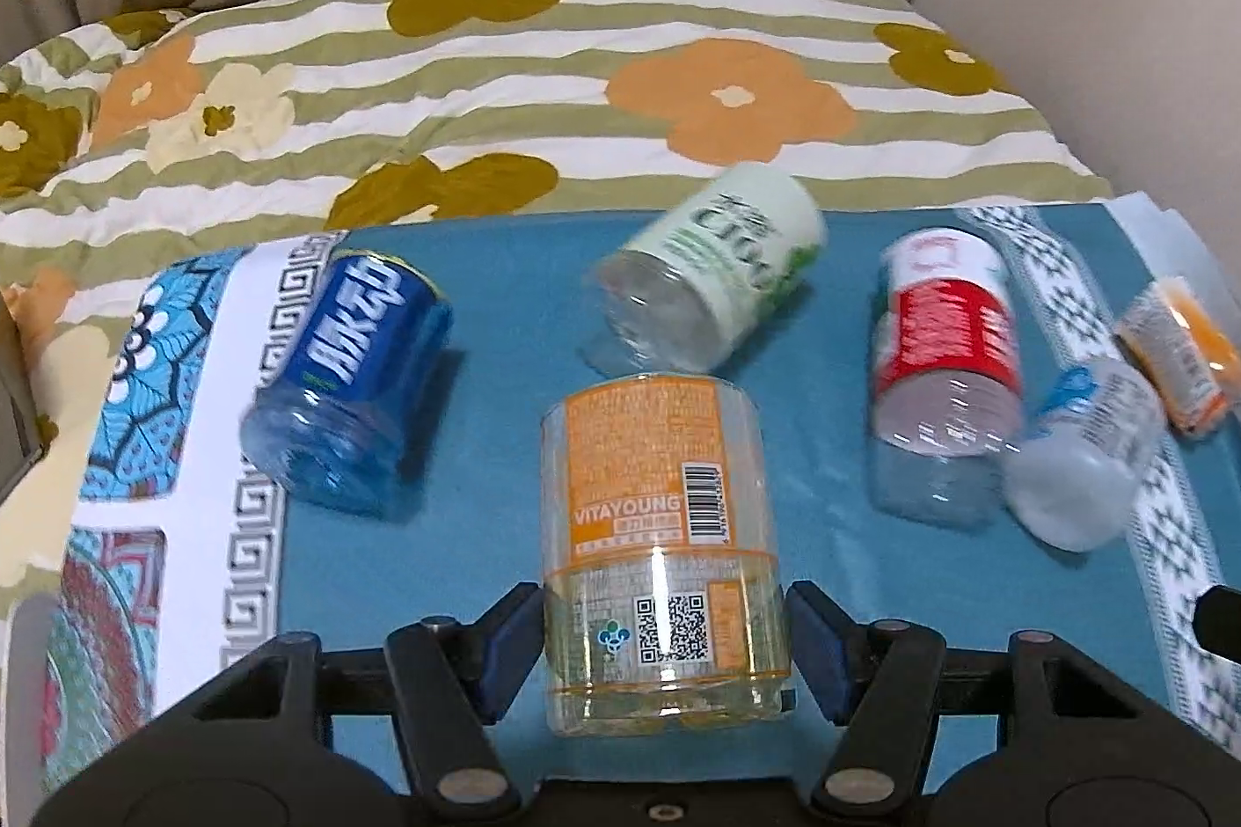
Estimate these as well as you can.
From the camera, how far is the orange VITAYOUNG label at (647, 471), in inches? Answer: 5.4
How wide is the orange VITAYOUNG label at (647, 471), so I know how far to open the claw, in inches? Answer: 1.4
